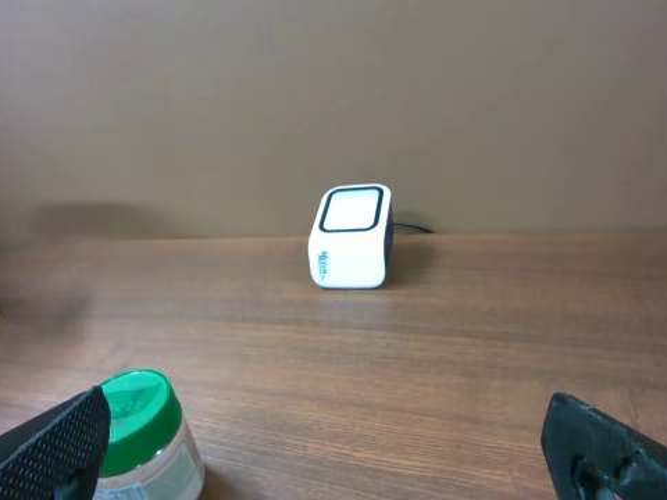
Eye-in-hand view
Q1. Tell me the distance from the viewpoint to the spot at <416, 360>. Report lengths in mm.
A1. About 394mm.

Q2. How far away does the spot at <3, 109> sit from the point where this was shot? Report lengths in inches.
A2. About 30.2in.

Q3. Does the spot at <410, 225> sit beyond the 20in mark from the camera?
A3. Yep.

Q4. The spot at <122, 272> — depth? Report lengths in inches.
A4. About 26.7in.

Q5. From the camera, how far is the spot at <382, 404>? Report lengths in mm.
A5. About 352mm.

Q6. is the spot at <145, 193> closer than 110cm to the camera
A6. Yep.

